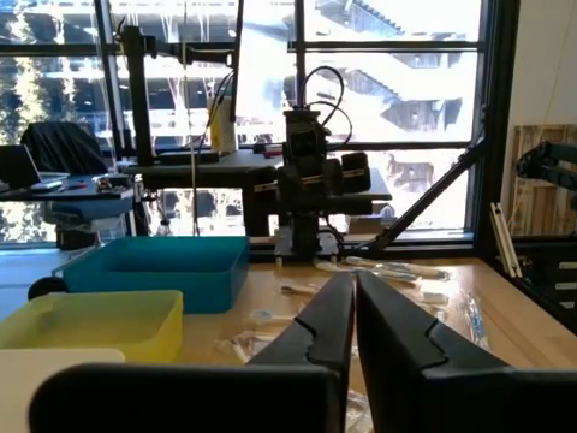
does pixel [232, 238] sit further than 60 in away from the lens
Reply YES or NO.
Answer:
NO
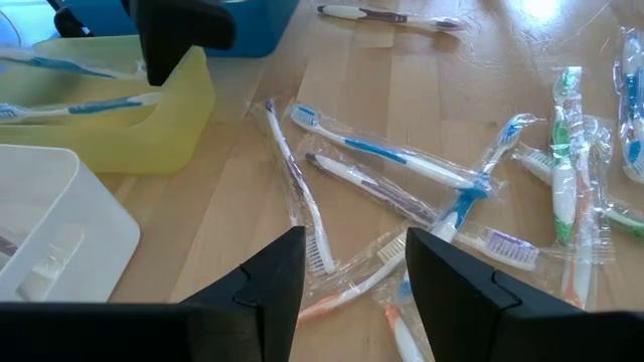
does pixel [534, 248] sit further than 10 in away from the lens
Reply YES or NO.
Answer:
NO
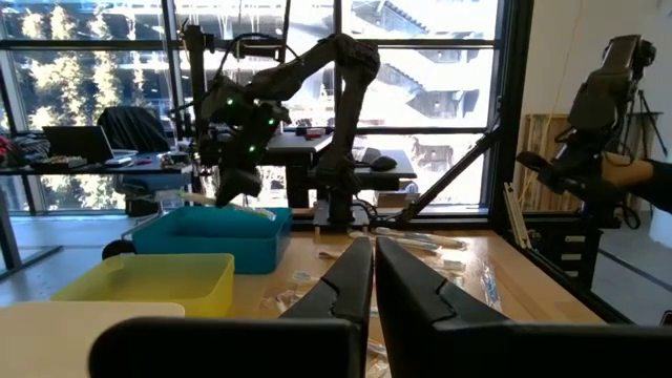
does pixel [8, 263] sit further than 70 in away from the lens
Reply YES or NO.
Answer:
YES
